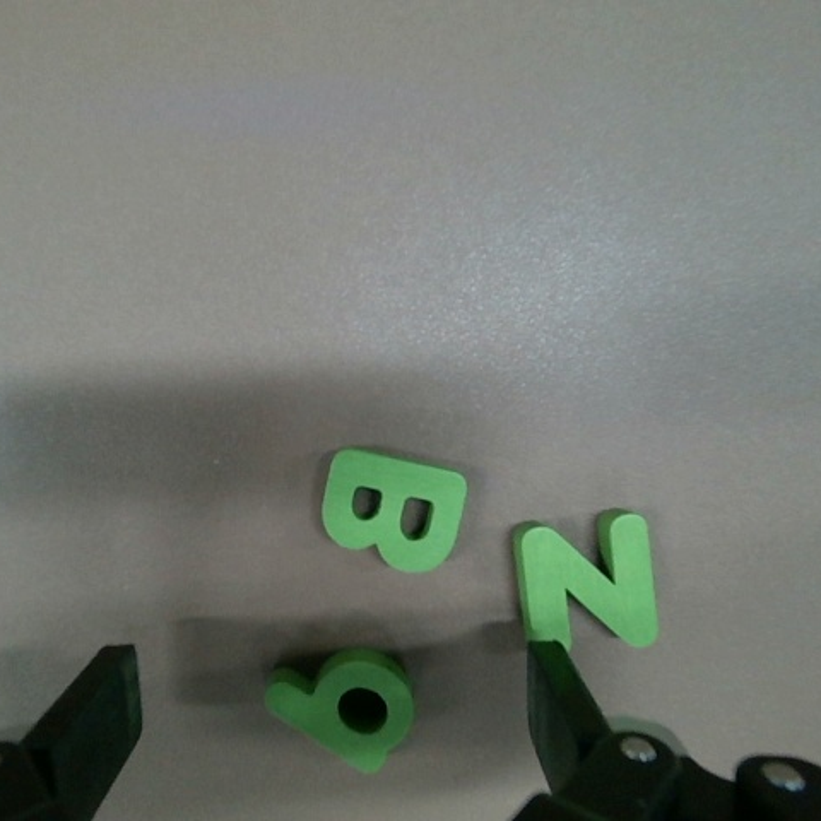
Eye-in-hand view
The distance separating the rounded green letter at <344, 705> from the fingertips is 1.2 centimeters.
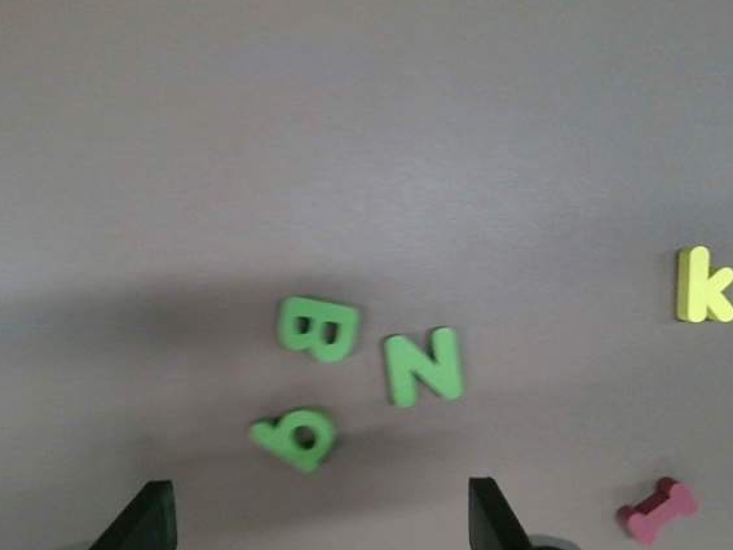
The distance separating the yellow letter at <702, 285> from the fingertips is 18.6 centimeters.
